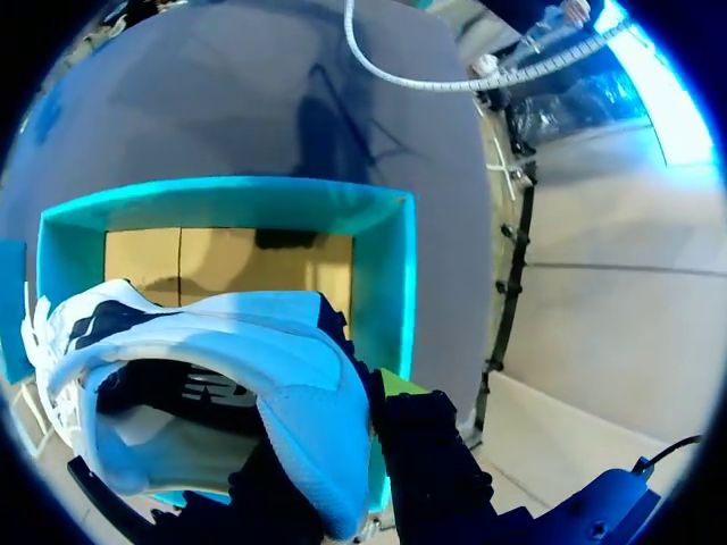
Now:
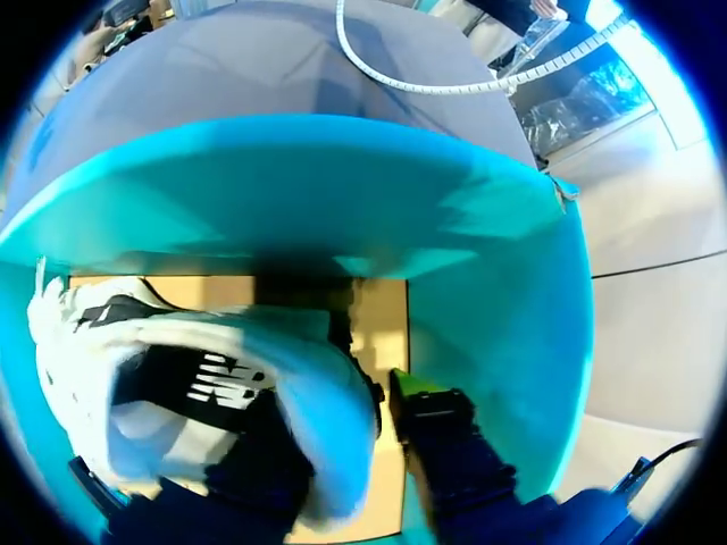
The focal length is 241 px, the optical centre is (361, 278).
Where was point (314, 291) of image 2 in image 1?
[294, 239]
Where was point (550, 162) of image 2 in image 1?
[537, 152]
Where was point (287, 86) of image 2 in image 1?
[286, 92]
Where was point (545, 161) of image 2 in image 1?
[532, 150]
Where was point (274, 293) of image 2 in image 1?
[270, 239]
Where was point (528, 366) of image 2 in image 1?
[389, 276]
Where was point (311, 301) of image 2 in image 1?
[292, 245]
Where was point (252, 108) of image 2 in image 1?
[259, 110]
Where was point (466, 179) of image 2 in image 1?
[345, 195]
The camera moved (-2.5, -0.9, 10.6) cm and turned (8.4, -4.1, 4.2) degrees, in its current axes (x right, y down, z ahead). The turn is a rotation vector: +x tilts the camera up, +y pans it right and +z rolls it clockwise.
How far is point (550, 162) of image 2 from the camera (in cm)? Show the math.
In image 1: (537, 152)
Lens distortion: too large to triangulate
Depth by eye: about 121.0 cm
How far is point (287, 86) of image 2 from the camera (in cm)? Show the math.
In image 1: (286, 92)
Lens distortion: too large to triangulate
Depth by eye: about 18.7 cm
